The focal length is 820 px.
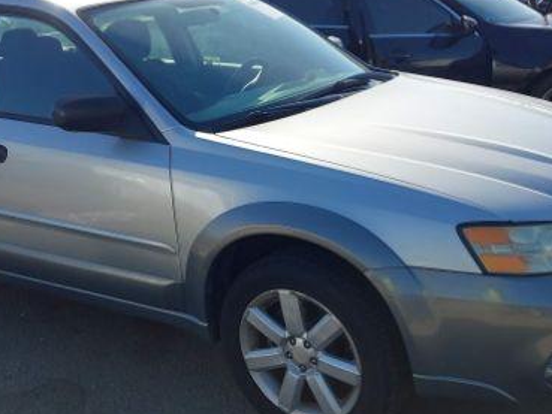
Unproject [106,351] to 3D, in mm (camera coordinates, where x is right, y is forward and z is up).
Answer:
(-818, 3898, -701)

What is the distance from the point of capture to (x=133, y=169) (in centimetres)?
319

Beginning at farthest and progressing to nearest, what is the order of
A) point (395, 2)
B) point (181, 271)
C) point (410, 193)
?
point (395, 2), point (181, 271), point (410, 193)

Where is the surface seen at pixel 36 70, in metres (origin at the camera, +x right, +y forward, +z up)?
(-1.06, 3.60, 0.60)

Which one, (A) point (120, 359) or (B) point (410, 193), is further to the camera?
(A) point (120, 359)

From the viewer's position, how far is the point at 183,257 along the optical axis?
3.16m

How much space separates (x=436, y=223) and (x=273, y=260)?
64 cm

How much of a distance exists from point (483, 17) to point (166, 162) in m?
4.55

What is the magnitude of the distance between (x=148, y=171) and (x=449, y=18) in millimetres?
4340

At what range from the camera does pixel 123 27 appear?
353 cm

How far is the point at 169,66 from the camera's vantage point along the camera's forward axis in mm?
3467

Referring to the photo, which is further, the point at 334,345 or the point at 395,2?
the point at 395,2

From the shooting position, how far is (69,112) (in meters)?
3.05

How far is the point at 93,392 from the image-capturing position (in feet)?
11.6

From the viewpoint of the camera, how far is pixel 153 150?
3.15m

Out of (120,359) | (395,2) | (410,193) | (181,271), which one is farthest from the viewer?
(395,2)

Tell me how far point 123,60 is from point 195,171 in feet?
2.09

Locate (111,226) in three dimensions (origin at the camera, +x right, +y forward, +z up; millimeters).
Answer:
(-673, 3317, -79)

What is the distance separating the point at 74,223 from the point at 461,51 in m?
4.31

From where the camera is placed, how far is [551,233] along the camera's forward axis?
8.65 feet

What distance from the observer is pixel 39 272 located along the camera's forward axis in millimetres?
3689

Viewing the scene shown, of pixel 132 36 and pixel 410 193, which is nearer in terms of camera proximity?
pixel 410 193

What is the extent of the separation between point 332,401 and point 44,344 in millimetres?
1732
